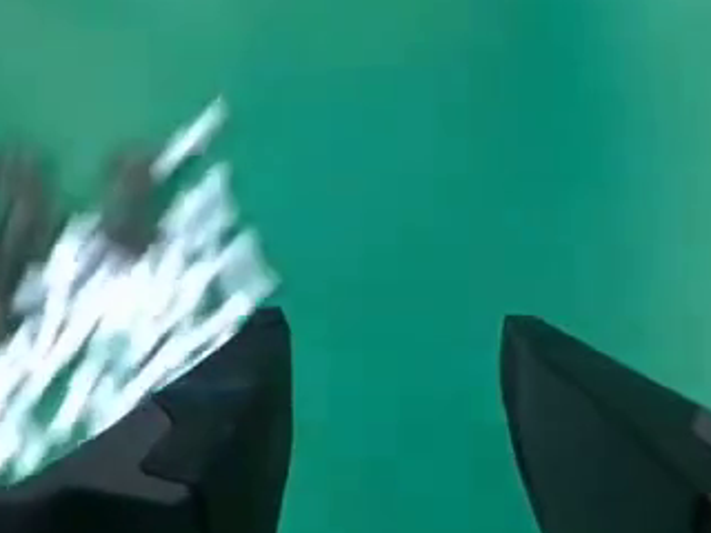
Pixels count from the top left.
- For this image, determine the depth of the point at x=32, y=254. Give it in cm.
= 28.8
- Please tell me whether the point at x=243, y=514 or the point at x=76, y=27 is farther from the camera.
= point at x=76, y=27
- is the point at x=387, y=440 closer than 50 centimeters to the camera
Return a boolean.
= True
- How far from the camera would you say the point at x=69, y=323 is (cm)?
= 27.3
